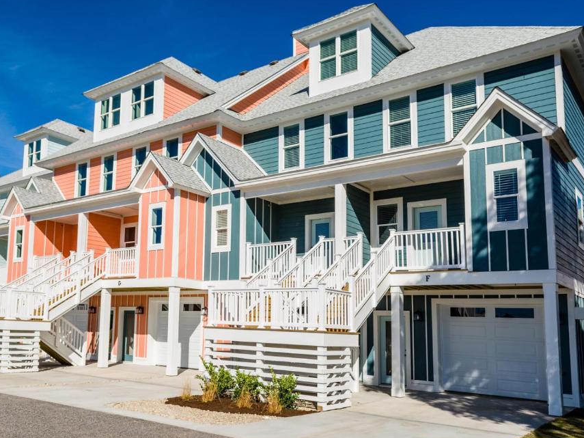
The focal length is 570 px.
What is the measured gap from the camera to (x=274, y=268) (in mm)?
17075

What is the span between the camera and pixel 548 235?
12820 millimetres

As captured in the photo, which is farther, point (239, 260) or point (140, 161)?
point (140, 161)

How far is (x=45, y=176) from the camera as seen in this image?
29349 millimetres

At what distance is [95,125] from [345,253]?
16562mm

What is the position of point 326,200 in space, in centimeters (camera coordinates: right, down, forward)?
(114, -62, 1894)

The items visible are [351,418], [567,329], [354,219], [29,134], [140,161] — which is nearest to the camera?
[351,418]

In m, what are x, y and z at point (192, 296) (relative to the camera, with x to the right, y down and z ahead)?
(-3.76, 2.94, 21.60)

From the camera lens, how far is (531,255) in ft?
42.8

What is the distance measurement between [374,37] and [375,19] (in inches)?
22.8

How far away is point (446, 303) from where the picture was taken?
16447mm

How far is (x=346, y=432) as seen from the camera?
382 inches

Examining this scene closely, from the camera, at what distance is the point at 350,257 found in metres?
15.2

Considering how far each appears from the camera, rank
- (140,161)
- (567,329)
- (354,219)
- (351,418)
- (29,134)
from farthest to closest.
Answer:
(29,134)
(140,161)
(354,219)
(567,329)
(351,418)

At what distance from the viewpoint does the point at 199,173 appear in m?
20.3

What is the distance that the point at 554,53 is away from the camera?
48.2ft

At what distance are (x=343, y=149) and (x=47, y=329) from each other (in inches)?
456

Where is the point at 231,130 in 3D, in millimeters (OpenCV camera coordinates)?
(-2233, -3300, 21082)

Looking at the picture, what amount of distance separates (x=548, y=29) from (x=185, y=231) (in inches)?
497

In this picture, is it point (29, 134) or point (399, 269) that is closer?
point (399, 269)

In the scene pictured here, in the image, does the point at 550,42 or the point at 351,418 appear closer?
the point at 351,418

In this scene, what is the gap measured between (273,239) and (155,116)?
28.0ft

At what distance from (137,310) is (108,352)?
2.00 m
